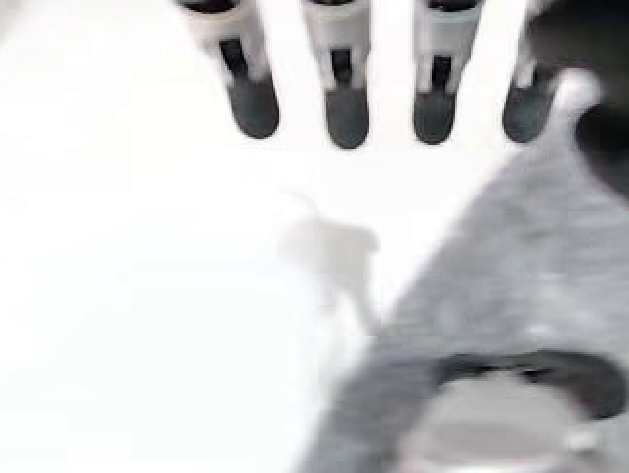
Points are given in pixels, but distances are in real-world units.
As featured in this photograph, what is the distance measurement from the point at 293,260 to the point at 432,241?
0.157 metres

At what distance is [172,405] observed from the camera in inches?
27.58

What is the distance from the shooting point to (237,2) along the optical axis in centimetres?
11.8

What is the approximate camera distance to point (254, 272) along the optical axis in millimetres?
699

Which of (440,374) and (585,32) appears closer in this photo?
(585,32)

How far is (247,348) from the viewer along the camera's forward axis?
690 millimetres

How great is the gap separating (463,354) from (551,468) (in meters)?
0.438

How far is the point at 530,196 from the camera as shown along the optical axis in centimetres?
64.3

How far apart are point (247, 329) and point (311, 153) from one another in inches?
8.31

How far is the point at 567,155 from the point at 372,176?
0.215 m

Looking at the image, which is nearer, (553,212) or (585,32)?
(585,32)

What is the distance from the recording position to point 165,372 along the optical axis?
70.8cm

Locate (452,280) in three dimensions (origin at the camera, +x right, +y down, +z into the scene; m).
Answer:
(0.149, 0.047, 0.648)

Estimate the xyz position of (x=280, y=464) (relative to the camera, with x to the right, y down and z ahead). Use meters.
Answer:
(-0.037, 0.249, 0.664)

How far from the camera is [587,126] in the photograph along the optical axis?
0.202 feet

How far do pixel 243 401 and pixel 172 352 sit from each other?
0.098 meters

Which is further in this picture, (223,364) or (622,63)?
(223,364)

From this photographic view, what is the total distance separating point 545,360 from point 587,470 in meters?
0.418

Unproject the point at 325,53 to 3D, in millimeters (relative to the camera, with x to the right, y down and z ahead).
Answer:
(3, -52, 178)

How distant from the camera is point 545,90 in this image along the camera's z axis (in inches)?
6.01

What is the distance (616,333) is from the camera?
0.603 m
